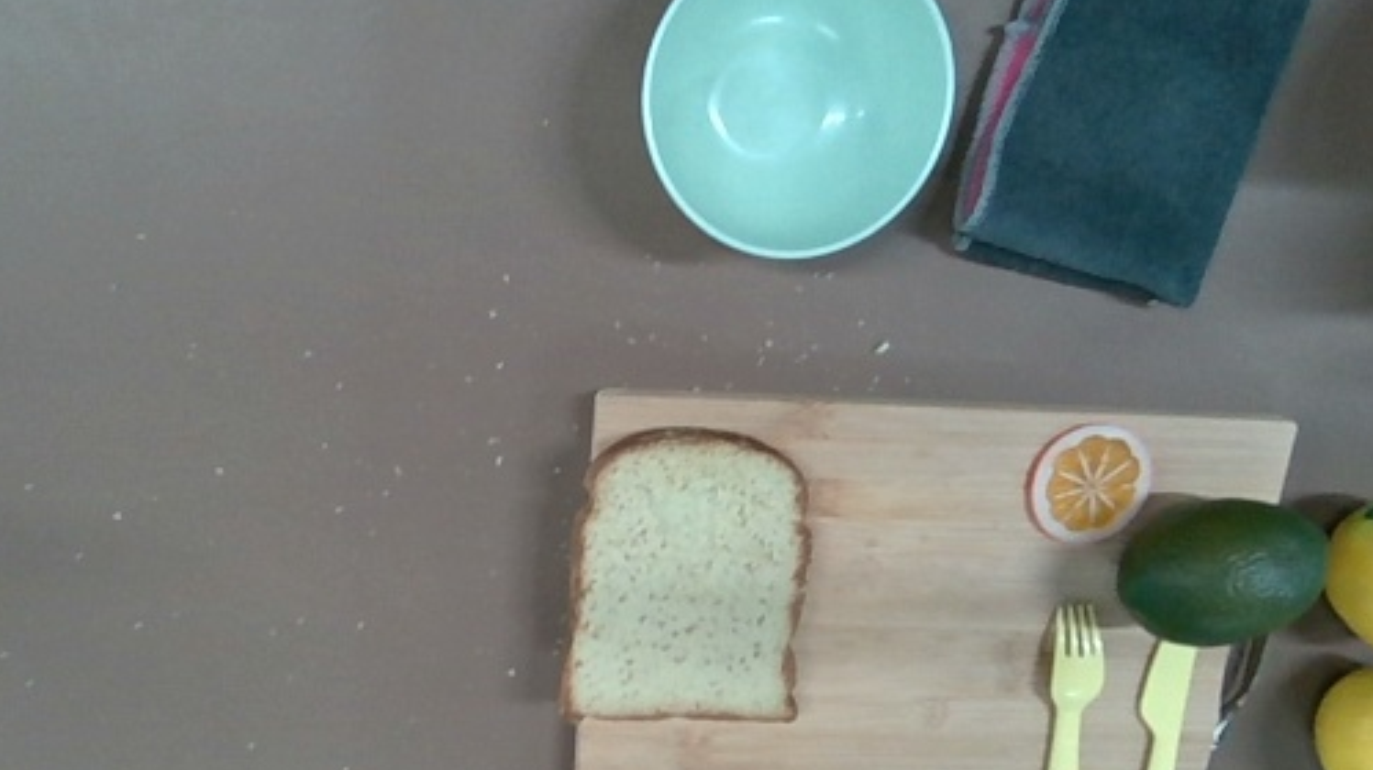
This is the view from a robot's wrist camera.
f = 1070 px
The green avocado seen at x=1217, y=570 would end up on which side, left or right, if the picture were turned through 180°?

left

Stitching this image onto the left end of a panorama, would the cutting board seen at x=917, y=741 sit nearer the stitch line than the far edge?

yes

